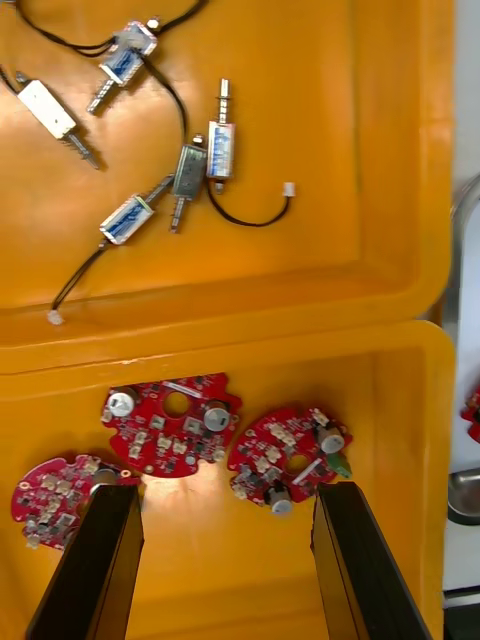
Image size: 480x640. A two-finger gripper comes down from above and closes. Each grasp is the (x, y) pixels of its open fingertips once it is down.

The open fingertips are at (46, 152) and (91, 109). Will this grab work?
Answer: Yes

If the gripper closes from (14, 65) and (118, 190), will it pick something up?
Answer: No

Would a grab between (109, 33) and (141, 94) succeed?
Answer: Yes

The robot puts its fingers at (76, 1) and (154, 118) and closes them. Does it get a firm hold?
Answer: Yes

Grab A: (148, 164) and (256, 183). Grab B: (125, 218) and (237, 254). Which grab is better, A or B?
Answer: A

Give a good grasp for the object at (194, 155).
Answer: [[163, 149], [248, 175]]

